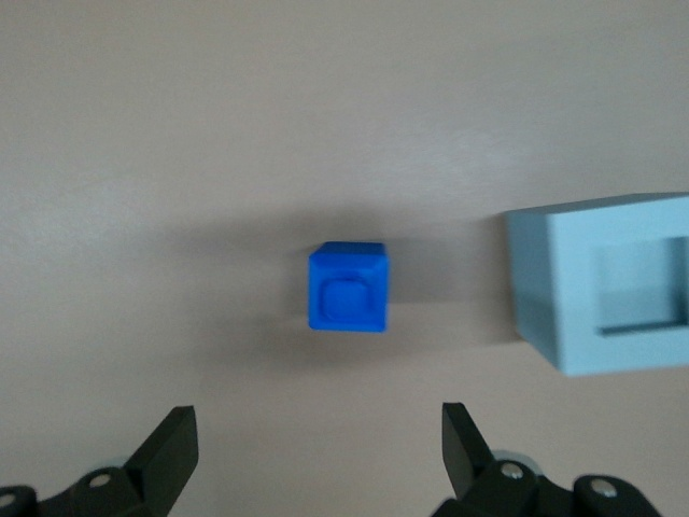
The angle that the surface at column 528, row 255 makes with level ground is 90 deg.
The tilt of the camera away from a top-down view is 8 deg.
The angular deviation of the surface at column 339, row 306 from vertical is 83 deg.
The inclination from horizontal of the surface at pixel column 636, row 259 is 7 deg.
